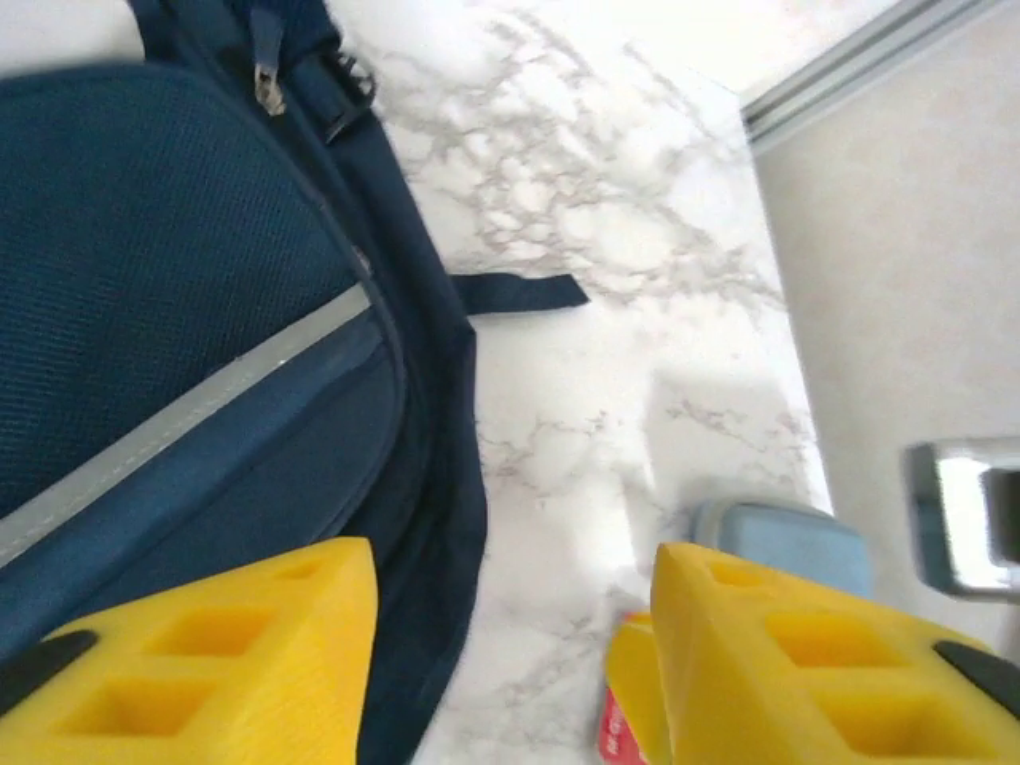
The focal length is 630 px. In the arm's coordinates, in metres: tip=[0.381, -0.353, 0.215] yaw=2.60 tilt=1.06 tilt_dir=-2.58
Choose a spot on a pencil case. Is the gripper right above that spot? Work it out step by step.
Pencil case: at (781, 542)
Spot straight below the gripper: (202, 599)
Gap right in the image ≈ 0.342 m
Gap up in the image ≈ 0.045 m
Image right, in the arm's axes = (cos(yaw), sin(yaw)) = (cos(2.60), sin(2.60)) = (-0.857, 0.516)
Image up, in the arm's axes = (-sin(yaw), cos(yaw)) = (-0.516, -0.857)
Move = gap right × image right + gap up × image up = 0.342 × (-0.857, 0.516) + 0.045 × (-0.516, -0.857) = (-0.316, 0.138) m
Target = tip + move = (0.381, -0.353) + (-0.316, 0.138) = (0.065, -0.215) m
Distance to move = √((-0.316)² + 0.138²) = 0.345 m
Lined up (within 0.02 m)? 0.345 ≥ 0.02, so no
